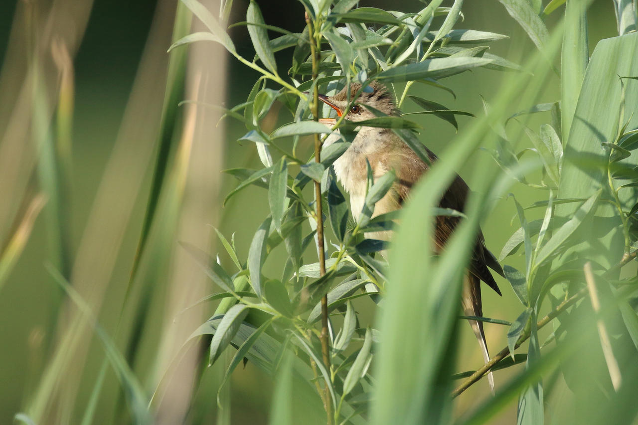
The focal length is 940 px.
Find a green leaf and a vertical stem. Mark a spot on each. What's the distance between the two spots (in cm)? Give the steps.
Green leaf: at (431, 68), depth ≈ 48.4 cm
Vertical stem: at (318, 212), depth ≈ 50.0 cm
Gap across the image ≈ 9.5 cm
Depth gap = 50.0 − 48.4 = 1.6 cm
Total distance = √(gap across the image² + depth gap²) = √(9.5² + 1.6²) = 9.6 cm
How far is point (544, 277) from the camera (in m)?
0.526
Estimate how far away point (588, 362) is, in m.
0.457
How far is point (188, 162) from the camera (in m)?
0.583
